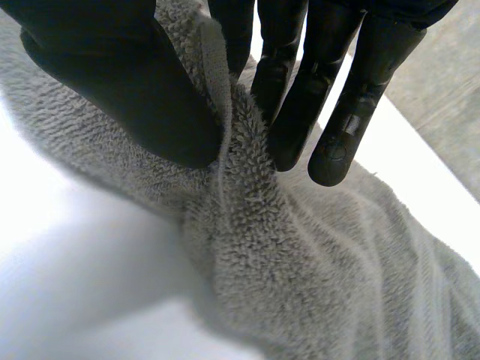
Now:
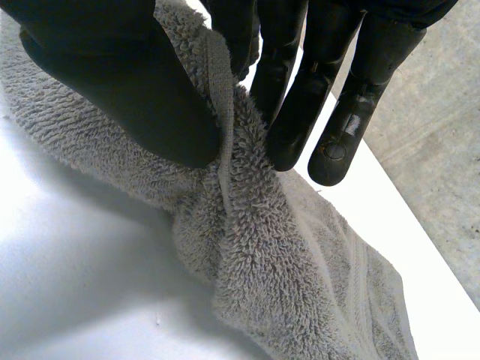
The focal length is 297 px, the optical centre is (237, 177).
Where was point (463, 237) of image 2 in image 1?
out of view
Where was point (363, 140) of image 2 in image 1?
[394, 107]
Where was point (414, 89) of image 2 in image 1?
[451, 40]
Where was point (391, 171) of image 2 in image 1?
[431, 138]
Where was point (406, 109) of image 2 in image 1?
[443, 65]
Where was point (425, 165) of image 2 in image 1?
[472, 126]
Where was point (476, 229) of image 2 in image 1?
out of view
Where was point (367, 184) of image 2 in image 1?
[405, 155]
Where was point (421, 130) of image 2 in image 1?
[463, 87]
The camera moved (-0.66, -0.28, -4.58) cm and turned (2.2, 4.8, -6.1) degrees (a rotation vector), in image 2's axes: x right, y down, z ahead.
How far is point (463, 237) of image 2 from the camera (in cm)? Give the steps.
Same point in image 1: out of view, so can't triangulate
Depth by eye ≈ 56.8 cm
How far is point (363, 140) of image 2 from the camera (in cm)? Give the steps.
Same point in image 1: (394, 107)
Lens distortion: small
With the camera's turn undone = (394, 107) rotated by (-2.2, -4.8, 6.1) degrees = (368, 136)
Shift in x = 368 − 363 = 5 px, too small to triangulate
Depth by eye ≈ 69.9 cm
